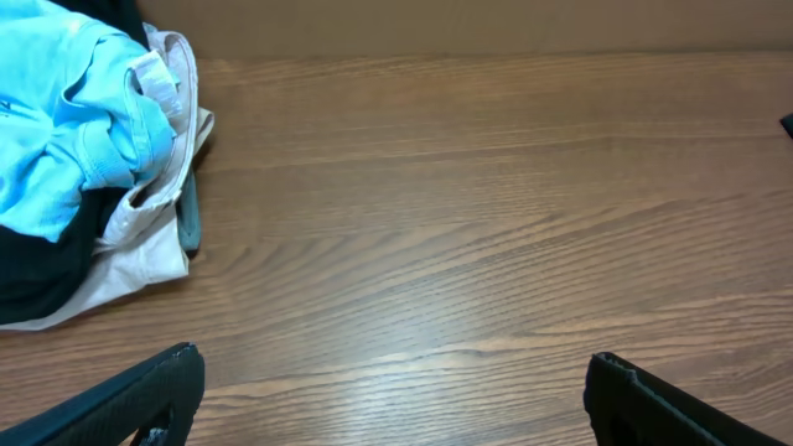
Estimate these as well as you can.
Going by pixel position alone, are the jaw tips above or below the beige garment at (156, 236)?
below

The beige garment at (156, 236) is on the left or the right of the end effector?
left

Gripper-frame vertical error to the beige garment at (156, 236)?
7.3 cm down

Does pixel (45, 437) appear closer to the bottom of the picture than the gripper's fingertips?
yes

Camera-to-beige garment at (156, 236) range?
about 31.0 cm

